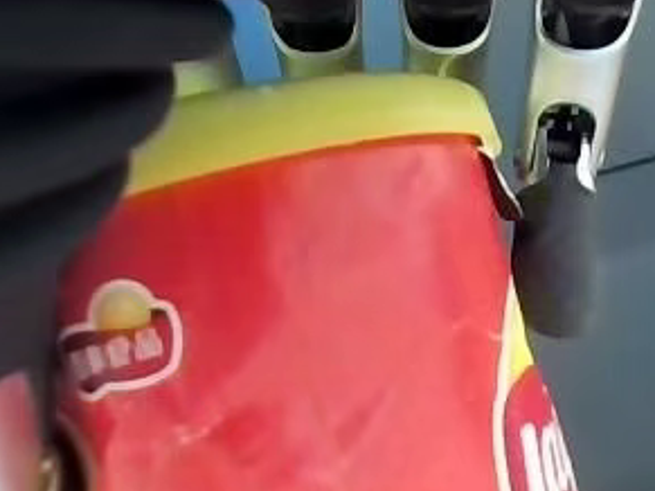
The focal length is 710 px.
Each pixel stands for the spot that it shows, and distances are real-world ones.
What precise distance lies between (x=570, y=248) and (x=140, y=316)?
0.074 meters

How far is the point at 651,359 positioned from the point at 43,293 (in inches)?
10.85

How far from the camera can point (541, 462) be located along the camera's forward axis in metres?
0.089

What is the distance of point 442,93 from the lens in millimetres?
91

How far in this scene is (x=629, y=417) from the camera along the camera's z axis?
0.294m

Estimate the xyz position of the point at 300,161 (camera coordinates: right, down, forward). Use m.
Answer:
(-0.003, -0.010, 0.082)

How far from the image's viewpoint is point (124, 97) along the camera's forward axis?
6.3 centimetres

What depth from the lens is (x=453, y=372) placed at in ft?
0.283

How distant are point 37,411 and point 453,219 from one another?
0.169 ft

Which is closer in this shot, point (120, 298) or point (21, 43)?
point (21, 43)

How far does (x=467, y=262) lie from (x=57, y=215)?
0.048 meters

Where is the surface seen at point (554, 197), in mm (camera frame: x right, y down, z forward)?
(39, -8, 117)

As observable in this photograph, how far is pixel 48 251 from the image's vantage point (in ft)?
0.218

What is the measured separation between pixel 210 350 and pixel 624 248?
24.3 centimetres

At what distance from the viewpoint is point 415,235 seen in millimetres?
86

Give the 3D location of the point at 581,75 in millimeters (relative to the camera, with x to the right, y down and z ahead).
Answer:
(41, -27, 108)

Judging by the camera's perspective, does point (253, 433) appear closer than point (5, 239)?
No

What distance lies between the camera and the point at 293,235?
0.269ft

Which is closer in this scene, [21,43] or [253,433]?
[21,43]

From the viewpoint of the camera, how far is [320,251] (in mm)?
83
